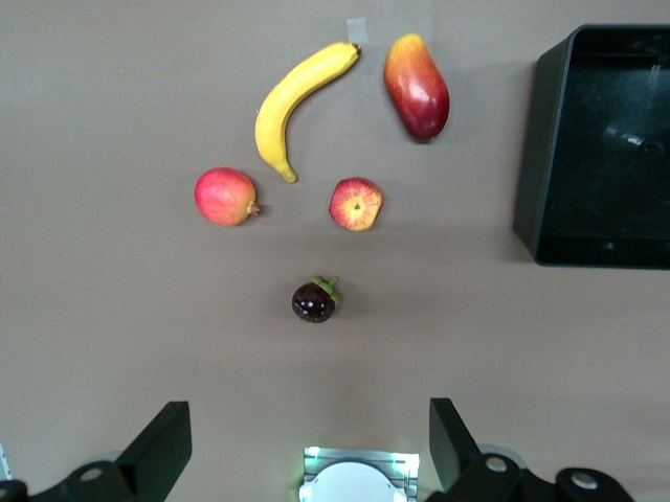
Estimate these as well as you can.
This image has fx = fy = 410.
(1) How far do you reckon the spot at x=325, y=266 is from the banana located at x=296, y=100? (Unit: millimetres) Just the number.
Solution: 229
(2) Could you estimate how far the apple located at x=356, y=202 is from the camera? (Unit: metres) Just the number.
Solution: 0.502
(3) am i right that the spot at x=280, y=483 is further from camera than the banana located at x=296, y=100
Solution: yep
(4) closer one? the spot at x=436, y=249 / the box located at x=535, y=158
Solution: box located at x=535, y=158
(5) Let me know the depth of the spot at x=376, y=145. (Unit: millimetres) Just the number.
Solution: 538
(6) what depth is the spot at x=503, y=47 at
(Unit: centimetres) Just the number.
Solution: 49.2
